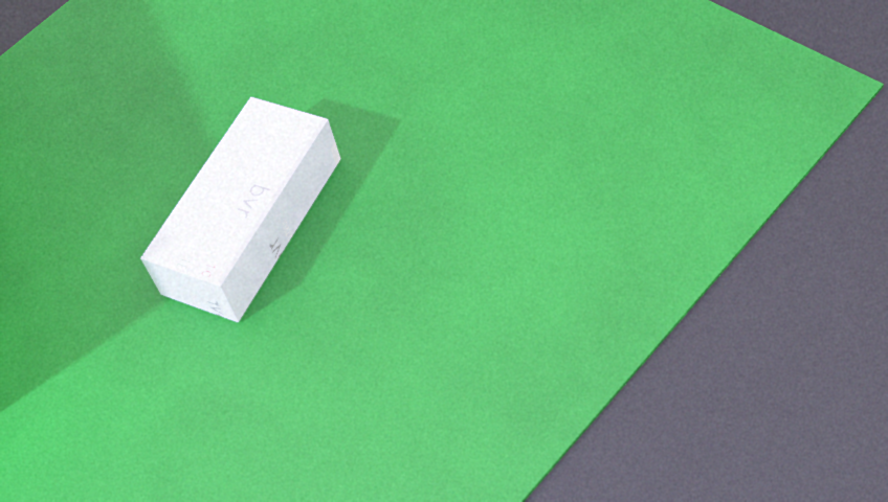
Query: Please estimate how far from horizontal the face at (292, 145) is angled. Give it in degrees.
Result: 0
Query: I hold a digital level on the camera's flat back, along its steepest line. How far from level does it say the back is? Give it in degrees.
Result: 36
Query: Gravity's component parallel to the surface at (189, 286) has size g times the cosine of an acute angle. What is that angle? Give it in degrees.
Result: 0
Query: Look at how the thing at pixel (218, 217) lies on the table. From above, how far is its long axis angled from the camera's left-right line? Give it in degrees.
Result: 64
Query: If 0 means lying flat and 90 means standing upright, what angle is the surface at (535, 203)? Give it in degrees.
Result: 0
